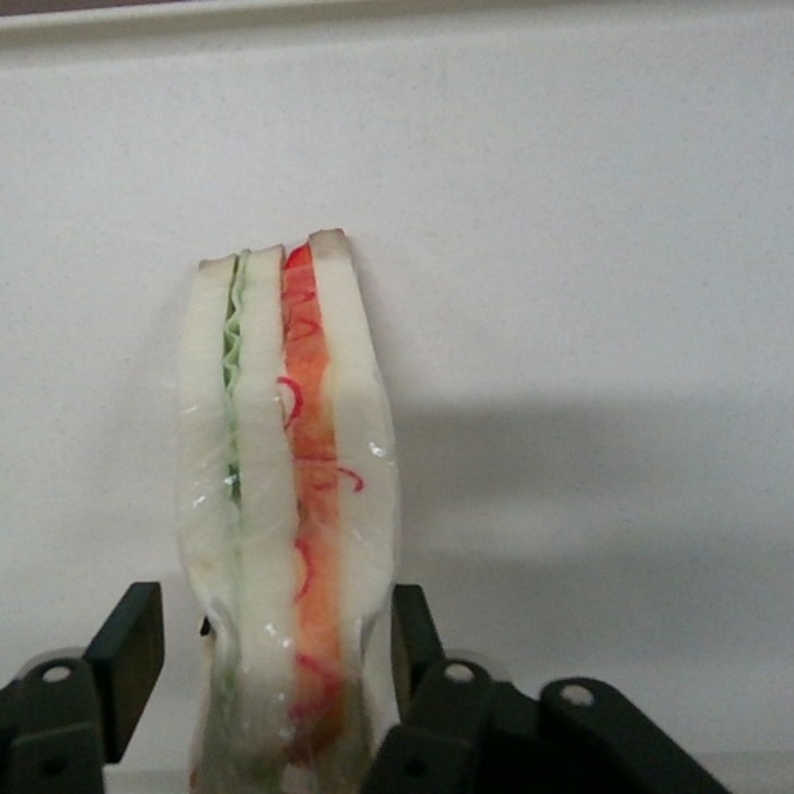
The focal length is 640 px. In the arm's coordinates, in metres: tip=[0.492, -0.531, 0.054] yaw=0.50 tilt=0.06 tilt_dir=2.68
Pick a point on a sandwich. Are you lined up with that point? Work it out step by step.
Sandwich: at (285, 530)
Going straight down, the gripper lands at: (279, 611)
Error right in the picture ≈ 0.005 m
Error up in the picture ≈ 0.030 m
Picture right, in the arm's axes = (cos(yaw), sin(yaw)) = (cos(0.50), sin(0.50)) = (0.878, 0.479)
Picture up, in the arm's axes = (-sin(yaw), cos(yaw)) = (-0.479, 0.878)
Move = error right * picture right + error up * picture up = 0.005 * (0.878, 0.479) + 0.030 * (-0.479, 0.878) = (-0.010, 0.029) m
Goal = tip + move = (0.492, -0.531) + (-0.010, 0.029) = (0.482, -0.502) m
Distance to move = sqrt((-0.010)^2 + 0.029^2) = 0.031 m
Lined up (within 0.02 m)? 0.031 >= 0.02, so no
